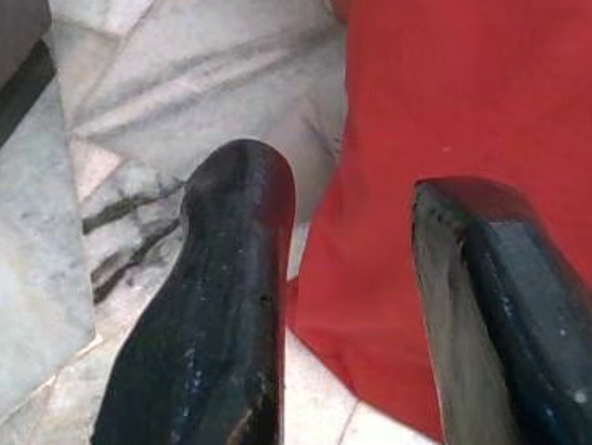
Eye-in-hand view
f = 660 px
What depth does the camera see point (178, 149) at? The depth is 0.719 m.
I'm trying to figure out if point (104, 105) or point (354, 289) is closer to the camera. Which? Point (354, 289) is nearer the lens.
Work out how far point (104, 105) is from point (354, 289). Roughly 0.399 m in a straight line.
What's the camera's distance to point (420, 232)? About 0.099 m.
